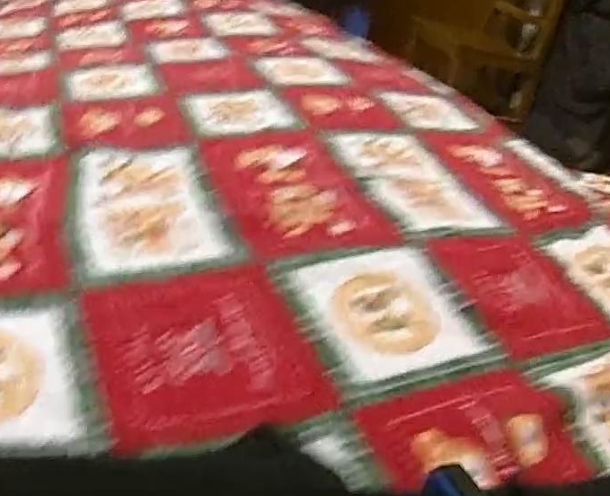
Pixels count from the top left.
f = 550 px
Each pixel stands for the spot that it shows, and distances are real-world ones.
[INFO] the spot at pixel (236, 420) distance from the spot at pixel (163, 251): 11.5 cm.
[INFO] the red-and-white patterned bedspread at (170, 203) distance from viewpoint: 32.3 cm.
